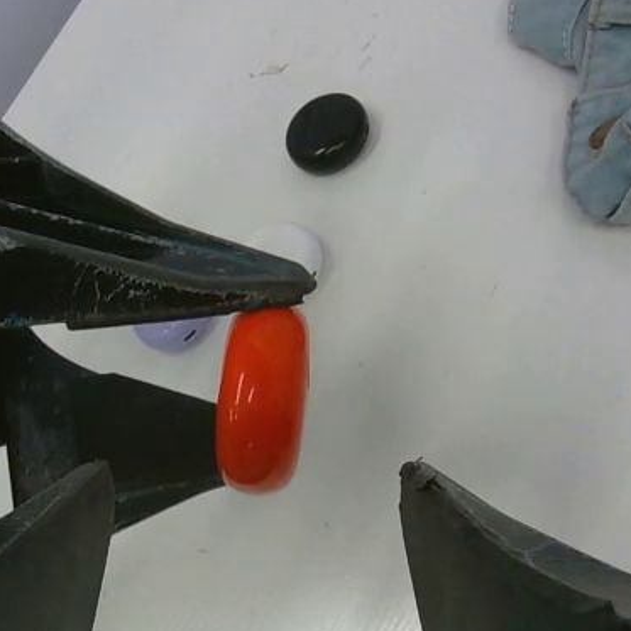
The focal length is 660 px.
the glossy orange-red round plastic disc width, estimated - 19 millimeters
the glossy orange-red round plastic disc real-world length - 43 millimeters
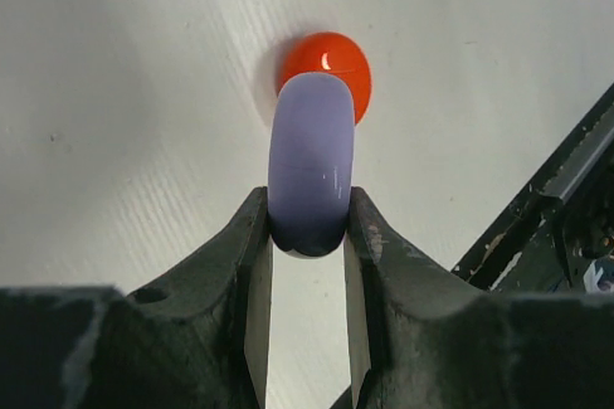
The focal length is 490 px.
the lilac disc width, estimated - 19 millimeters
the lilac disc real-world length - 44 millimeters
